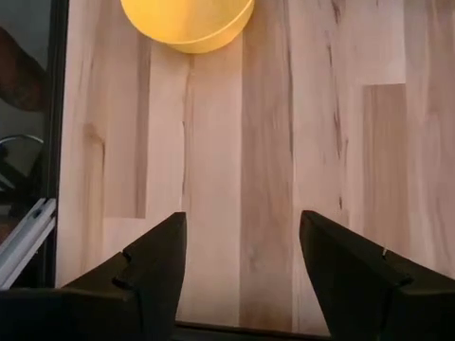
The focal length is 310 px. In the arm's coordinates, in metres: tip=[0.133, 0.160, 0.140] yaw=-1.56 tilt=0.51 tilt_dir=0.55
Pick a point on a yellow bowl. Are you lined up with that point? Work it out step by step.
Yellow bowl: at (196, 25)
Going straight down, the gripper lands at: (281, 206)
Error right in the picture ~ -0.074 m
Error up in the picture ~ 0.166 m
Picture right, in the arm's axes = (cos(yaw), sin(yaw)) = (cos(-1.56), sin(-1.56)) = (0.011, -1.000)
Picture up, in the arm's axes = (-sin(yaw), cos(yaw)) = (1.000, 0.011)
Move = error right * picture right + error up * picture up = -0.074 * (0.011, -1.000) + 0.166 * (1.000, 0.011) = (0.165, 0.076) m
New position = tip + move = (0.133, 0.160) + (0.165, 0.076) = (0.298, 0.236) m
Distance to move = sqrt(0.165**2 + 0.076**2) = 0.182 m
Lined up (within 0.02 m)? 0.182 >= 0.02, so no
